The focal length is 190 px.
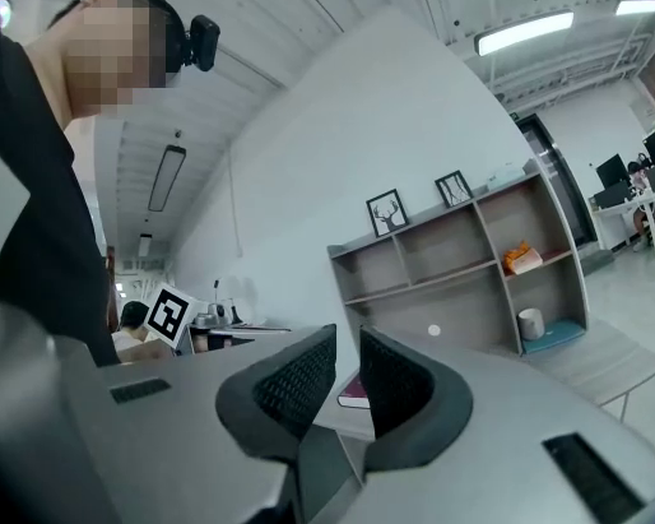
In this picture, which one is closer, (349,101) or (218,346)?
(218,346)

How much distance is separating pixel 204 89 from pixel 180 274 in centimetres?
299.8

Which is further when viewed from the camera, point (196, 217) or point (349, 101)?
point (196, 217)

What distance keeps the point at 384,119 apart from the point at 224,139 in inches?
70.83

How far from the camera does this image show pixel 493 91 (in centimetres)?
122.1

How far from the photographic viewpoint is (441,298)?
710 millimetres

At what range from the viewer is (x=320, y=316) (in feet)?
3.627

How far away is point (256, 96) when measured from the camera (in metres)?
1.336

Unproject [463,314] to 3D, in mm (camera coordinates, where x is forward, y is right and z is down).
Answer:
(659, 533, 225)

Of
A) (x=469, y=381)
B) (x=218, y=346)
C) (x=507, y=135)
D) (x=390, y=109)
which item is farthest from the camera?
(x=390, y=109)

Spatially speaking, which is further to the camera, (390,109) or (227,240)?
(227,240)

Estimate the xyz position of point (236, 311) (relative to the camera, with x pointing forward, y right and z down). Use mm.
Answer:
(1487, -728, 407)

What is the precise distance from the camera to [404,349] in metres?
0.080

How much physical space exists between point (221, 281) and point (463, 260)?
5.148 feet

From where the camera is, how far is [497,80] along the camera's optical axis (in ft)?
3.654

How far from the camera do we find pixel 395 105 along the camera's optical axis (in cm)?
73.5

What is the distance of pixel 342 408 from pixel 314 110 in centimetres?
159.0

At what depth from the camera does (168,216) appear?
2.701 meters

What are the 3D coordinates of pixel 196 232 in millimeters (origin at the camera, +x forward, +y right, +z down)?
(2381, -1794, -354)

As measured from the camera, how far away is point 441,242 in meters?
0.694

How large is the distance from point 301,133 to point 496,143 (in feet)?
3.747

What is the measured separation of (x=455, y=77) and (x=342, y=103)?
65.5 centimetres

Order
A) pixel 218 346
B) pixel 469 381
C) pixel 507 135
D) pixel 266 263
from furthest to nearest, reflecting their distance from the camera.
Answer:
pixel 266 263 > pixel 507 135 > pixel 218 346 > pixel 469 381
